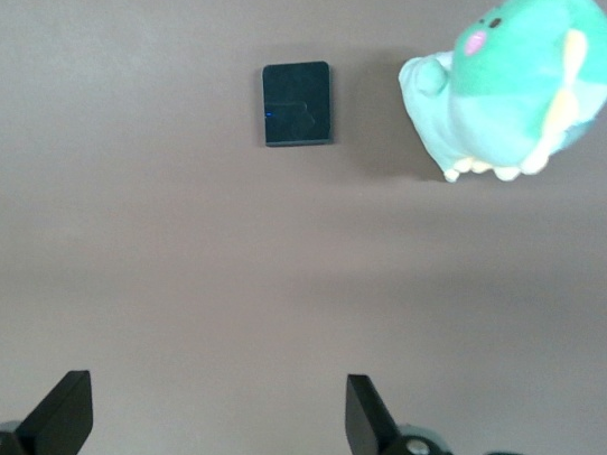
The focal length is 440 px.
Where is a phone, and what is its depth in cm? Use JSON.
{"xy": [295, 103], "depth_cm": 46.4}
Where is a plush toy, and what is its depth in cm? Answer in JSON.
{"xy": [511, 80], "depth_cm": 29.7}
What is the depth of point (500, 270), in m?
0.500
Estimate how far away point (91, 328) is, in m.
0.557
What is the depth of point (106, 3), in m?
0.462
